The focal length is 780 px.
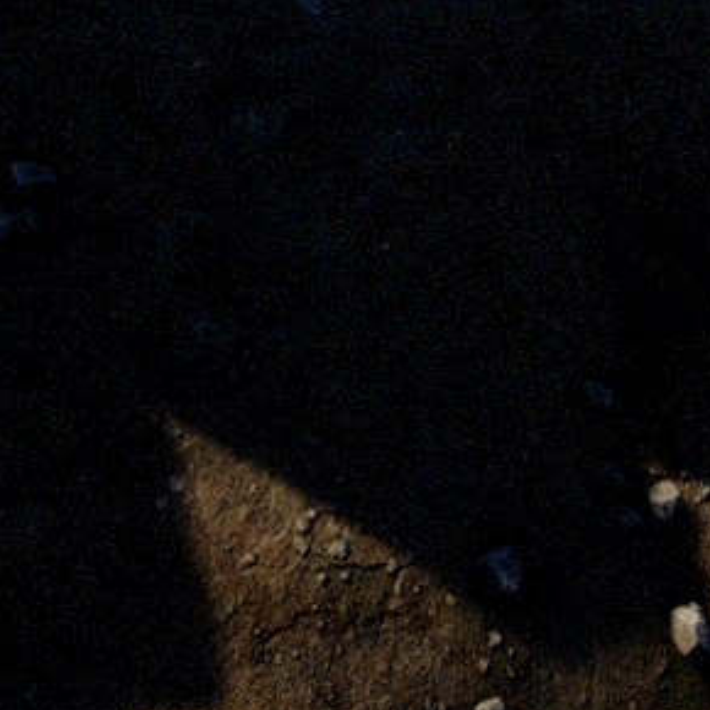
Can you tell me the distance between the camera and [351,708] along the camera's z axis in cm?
409

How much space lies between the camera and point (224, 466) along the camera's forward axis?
15.0 feet

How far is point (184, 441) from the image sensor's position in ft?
15.2

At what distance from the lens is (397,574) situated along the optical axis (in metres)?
4.42

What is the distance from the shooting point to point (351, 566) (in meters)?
4.41

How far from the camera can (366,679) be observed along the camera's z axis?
4.16 meters
